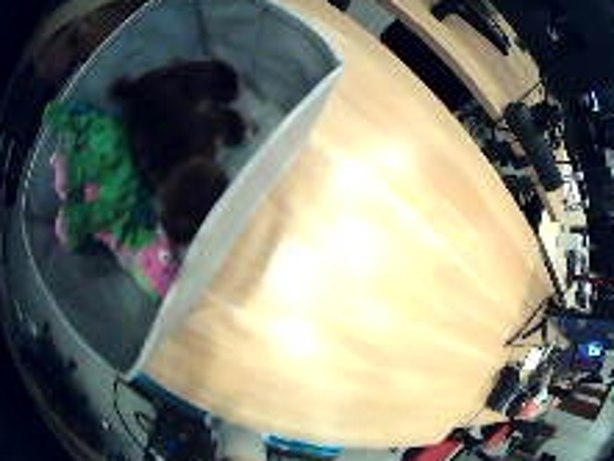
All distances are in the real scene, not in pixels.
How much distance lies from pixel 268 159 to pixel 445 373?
56.3 cm

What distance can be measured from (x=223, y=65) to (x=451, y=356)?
0.71m

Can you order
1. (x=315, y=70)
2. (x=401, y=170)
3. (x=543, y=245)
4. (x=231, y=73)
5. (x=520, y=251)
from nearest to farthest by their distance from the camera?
(x=315, y=70) < (x=231, y=73) < (x=401, y=170) < (x=520, y=251) < (x=543, y=245)

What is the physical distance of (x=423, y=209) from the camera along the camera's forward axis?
335 mm

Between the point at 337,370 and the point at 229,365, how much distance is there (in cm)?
17.5

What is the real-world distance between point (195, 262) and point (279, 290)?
0.564ft

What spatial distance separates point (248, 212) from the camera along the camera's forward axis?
265 millimetres

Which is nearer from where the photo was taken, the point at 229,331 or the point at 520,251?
the point at 229,331

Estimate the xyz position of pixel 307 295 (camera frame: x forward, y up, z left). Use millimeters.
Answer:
(310, -96, 2)

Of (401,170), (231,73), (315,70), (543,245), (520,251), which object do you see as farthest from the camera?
(543,245)

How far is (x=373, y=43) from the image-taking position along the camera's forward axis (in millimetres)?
306

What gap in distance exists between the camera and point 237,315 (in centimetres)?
29.6

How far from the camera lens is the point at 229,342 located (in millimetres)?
295

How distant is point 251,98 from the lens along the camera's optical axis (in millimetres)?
273

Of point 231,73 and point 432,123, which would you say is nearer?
point 231,73

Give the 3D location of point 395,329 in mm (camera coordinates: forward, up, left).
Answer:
(336, -183, -150)

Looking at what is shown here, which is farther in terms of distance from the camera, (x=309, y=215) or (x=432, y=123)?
(x=432, y=123)

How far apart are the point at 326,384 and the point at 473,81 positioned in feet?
2.22

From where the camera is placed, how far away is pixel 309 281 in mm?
310

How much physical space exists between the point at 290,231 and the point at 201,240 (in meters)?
0.17

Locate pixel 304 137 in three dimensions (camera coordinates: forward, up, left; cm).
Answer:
(25.2, 11.7, 0.8)

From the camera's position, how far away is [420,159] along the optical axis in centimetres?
33.1

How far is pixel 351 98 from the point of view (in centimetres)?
30.6
